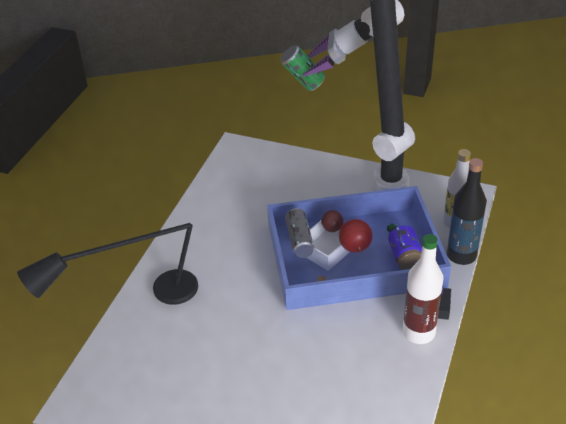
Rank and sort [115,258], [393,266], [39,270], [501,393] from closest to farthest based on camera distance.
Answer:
[39,270] → [393,266] → [501,393] → [115,258]

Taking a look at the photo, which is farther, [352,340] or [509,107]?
[509,107]

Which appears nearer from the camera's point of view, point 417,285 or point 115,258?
point 417,285

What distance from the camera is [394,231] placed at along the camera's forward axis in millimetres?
2145

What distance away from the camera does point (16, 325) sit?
3262 mm

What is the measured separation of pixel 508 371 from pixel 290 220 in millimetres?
1312

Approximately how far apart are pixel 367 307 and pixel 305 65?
2.312 ft

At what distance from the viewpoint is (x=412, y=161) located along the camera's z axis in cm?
391.6

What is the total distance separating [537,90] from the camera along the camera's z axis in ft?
14.101

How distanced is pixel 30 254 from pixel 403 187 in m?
1.895

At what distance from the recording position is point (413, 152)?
396.5cm

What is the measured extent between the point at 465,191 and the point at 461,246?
0.526 ft

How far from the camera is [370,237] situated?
2086 mm

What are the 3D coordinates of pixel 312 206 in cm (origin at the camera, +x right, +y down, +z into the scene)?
(7.7, -1.4, 223.3)

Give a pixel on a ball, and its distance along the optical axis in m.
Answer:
(332, 220), 2.140 m

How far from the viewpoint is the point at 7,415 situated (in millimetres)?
2964

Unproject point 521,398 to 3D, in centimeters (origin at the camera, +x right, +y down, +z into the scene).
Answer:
(82.5, 64.4, 295.3)

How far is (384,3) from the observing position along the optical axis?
2.008 meters

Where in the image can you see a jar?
(405, 246)
